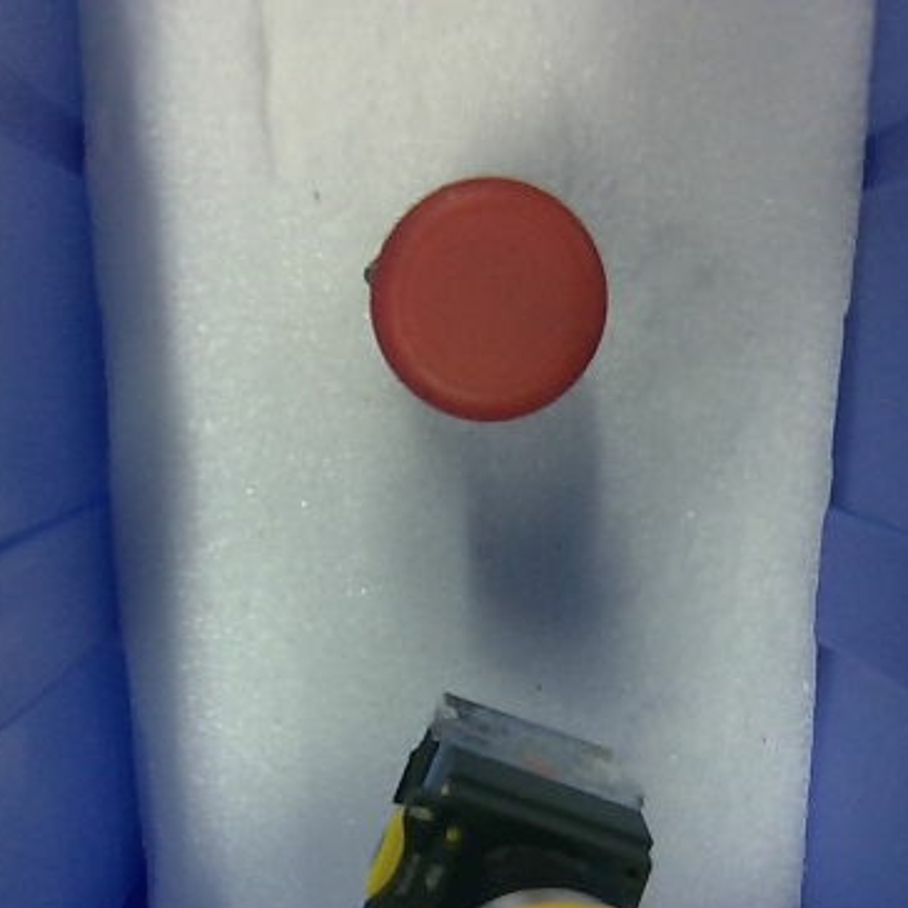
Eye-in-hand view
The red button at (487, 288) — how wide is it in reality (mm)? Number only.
38
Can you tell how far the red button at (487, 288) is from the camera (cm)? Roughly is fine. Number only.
19
